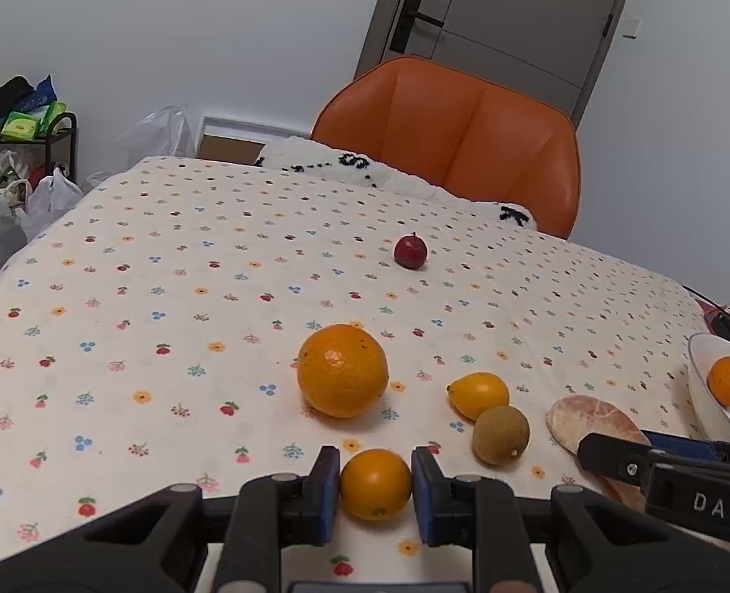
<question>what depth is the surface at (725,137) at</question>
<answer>Roughly 919 mm.</answer>
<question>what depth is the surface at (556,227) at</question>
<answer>Roughly 689 mm.</answer>
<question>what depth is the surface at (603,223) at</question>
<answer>Roughly 1416 mm.</answer>
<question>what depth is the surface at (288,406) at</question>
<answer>Roughly 190 mm.</answer>
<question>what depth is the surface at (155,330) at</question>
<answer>Roughly 207 mm.</answer>
